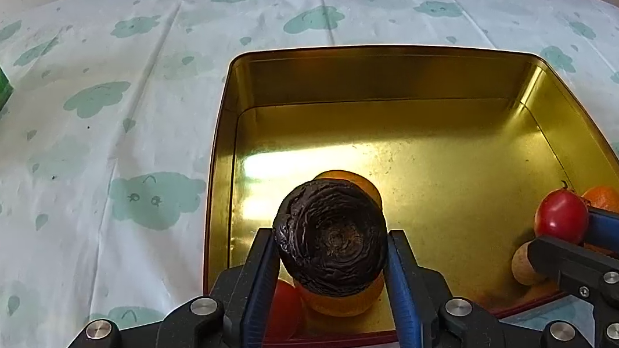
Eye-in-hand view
In the wrist camera image, does the small red tomato seen at column 561, row 215 need to be moved right or left to be at the dark wrinkled round fruit seen at column 328, row 228? Return JSON.
Answer:
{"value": "left"}
Is the dark wrinkled round fruit seen at column 328, row 228 narrower than 7.1 centimetres or not? Return JSON.
Answer:
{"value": true}
